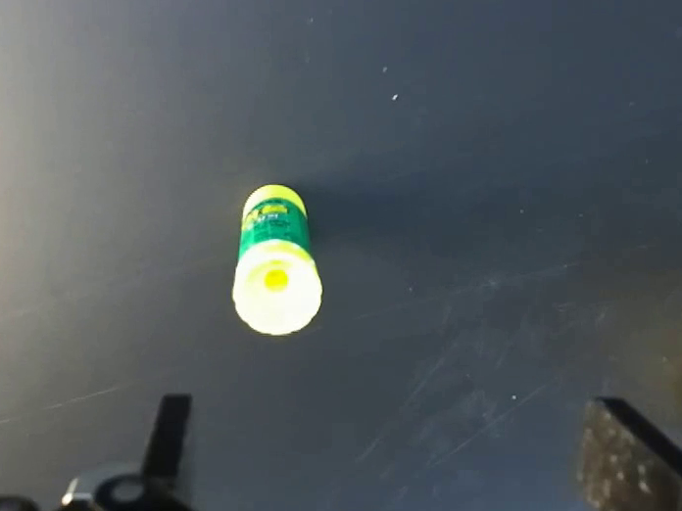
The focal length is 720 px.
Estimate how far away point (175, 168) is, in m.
0.349
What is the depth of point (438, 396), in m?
0.398
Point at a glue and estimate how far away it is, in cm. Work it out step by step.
Position in the image: (277, 289)
Opposite edges: (238, 260), (314, 260)
Size in the image = 314 - 238 = 76 px
Physical size ~ 2.9 cm
Distance from the camera = focal length * physical size / size in the image = 720 * 2.9 / 76 = 27.5 cm
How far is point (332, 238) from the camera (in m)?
0.362
